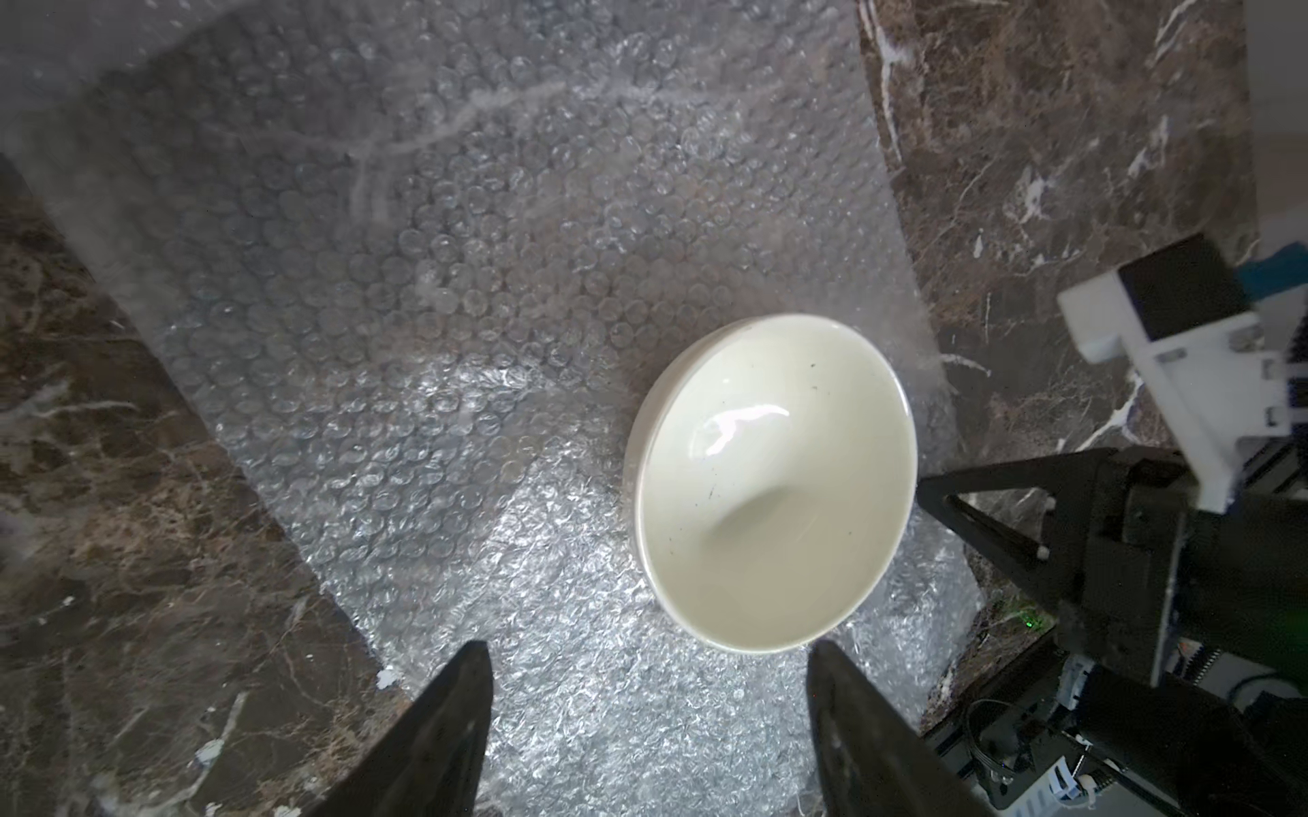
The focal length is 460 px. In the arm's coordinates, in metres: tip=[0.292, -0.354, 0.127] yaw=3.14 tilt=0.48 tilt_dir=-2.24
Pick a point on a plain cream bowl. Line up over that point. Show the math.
Plain cream bowl: pixel (770, 469)
Going straight down, the gripper lands at: (568, 505)
Error right in the image ≈ 0.089 m
Error up in the image ≈ 0.012 m
Image right, in the arm's axes = (cos(yaw), sin(yaw)) = (cos(3.14), sin(3.14)) = (-1.000, 0.002)
Image up, in the arm's axes = (-sin(yaw), cos(yaw)) = (-0.002, -1.000)
Move = error right * image right + error up * image up = 0.089 * (-1.000, 0.002) + 0.012 * (-0.002, -1.000) = (-0.089, -0.012) m
Target = tip + move = (0.292, -0.354) + (-0.089, -0.012) = (0.203, -0.366) m
Length of the move = sqrt((-0.089)^2 + (-0.012)^2) = 0.090 m
Already lined up (within 0.02 m)? 0.090 >= 0.02, so no
